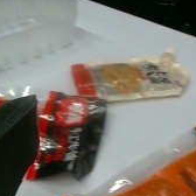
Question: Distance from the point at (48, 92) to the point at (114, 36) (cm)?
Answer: Approximately 20.9cm.

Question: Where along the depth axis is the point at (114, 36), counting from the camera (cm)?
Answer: Approximately 47.3cm.

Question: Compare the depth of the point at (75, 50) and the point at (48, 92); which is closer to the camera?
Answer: The point at (48, 92).

